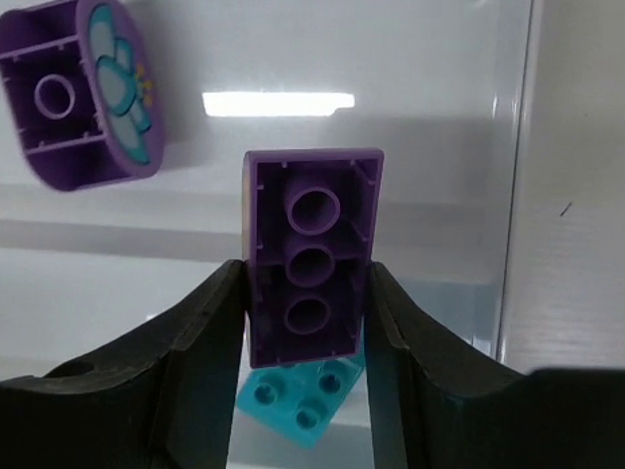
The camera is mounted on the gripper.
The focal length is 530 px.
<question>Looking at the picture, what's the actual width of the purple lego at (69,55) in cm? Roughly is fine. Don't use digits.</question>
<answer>five centimetres</answer>
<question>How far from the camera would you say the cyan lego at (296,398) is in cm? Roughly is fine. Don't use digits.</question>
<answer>eighteen centimetres</answer>
